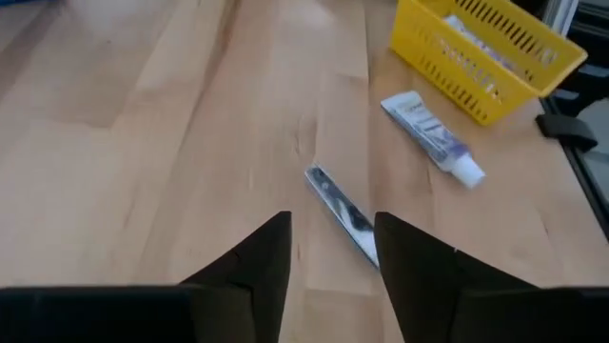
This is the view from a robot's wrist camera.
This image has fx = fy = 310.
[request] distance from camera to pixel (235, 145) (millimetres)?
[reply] Depth: 217 mm.
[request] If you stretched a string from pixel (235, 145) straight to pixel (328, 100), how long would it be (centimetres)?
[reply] Roughly 9.1 cm.
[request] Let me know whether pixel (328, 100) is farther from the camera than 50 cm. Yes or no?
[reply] No.
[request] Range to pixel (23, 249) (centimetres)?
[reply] I'd say 15.6 cm.
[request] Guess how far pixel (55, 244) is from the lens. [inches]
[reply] The depth is 6.3 in.
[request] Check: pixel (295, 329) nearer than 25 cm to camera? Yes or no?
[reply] Yes.
